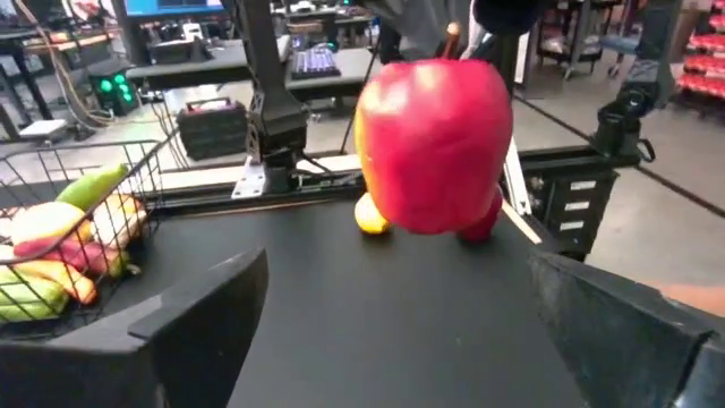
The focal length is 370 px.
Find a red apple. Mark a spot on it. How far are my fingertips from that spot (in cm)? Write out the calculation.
Where the fingertips would meet: pixel (399, 272), depth ≈ 11.0 cm
Red apple: pixel (434, 117), depth ≈ 15.0 cm
Ahead = object depth − fingertip depth = 15.0 − 11.0 = 4.0 cm
Right of the fingertips ≈ 1.8 cm
Down from the fingertips ≈ -5.6 cm
Straight-line distance = √(ahead² + right² + down²) = √(4.0² + 1.8² + (-5.6)²) = 7.1 cm
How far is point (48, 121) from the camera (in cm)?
369.9
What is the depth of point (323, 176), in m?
0.645
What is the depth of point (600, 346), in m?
0.079
